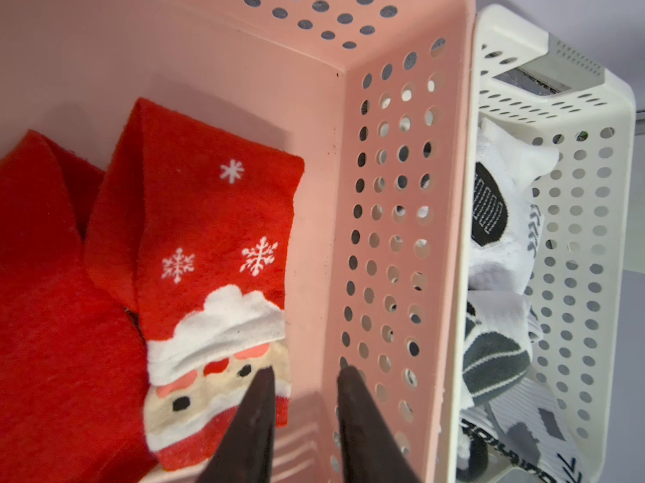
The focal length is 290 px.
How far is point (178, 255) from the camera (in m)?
0.131
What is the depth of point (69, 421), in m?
0.119
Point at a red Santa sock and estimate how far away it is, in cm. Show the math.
Position in the image: (209, 256)
Edges: (93, 281), (285, 293)
Size in pixels = √((285 − 93)² + (293 − 281)²) = 192 px
Real size ≈ 9.6 cm
Depth = focal length × real size ÷ size in pixels = 290 × 9.6 ÷ 192 = 14.5 cm
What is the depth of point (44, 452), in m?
0.115
